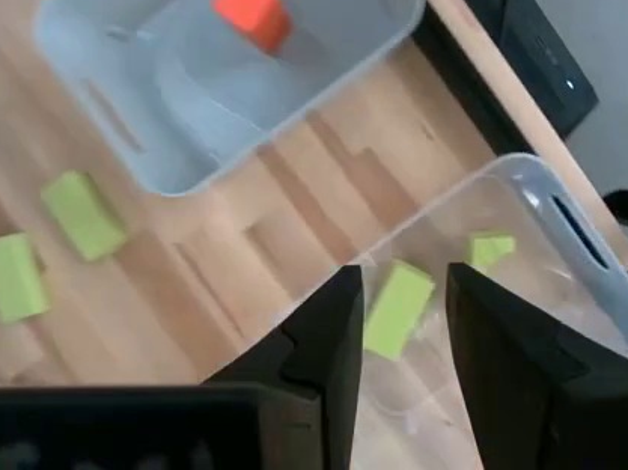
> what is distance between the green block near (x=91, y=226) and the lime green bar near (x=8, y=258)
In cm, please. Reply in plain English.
The distance is about 6.6 cm.
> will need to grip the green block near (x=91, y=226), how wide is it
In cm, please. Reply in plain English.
Roughly 3.5 cm.
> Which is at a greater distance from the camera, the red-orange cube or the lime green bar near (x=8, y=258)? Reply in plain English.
The lime green bar is farther.
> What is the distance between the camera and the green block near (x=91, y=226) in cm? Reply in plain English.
Estimated at 35.7 cm.
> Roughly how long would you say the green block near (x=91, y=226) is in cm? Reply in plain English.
Estimated 6.7 cm.
